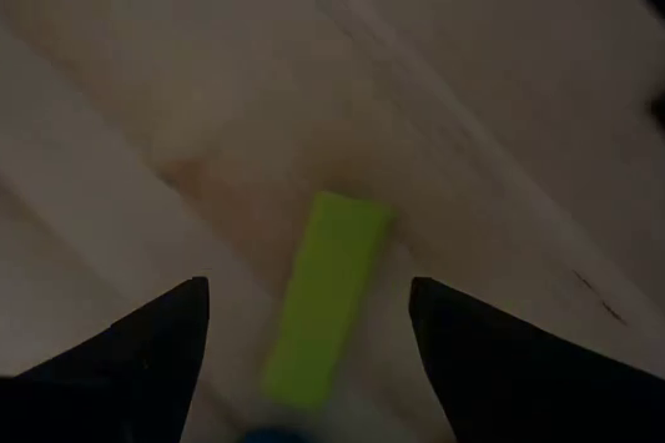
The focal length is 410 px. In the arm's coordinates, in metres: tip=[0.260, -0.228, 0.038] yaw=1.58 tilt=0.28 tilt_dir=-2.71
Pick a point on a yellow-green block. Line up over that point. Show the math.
Yellow-green block: pixel (328, 300)
Where the gripper would land: (315, 268)
Gap right in the image ≈ 0.005 m
Gap up in the image ≈ -0.012 m
Image right, in the arm's axes = (cos(yaw), sin(yaw)) = (cos(1.58), sin(1.58)) = (-0.009, 1.000)
Image up, in the arm's axes = (-sin(yaw), cos(yaw)) = (-1.000, -0.009)
Move = gap right × image right + gap up × image up = 0.005 × (-0.009, 1.000) + (-0.012) × (-1.000, -0.009) = (0.012, 0.005) m
Goal = tip + move = (0.260, -0.228) + (0.012, 0.005) = (0.272, -0.223) m
Distance to move = √(0.012² + 0.005²) = 0.013 m
Already lined up (within 0.02 m)? 0.013 < 0.02, so yes
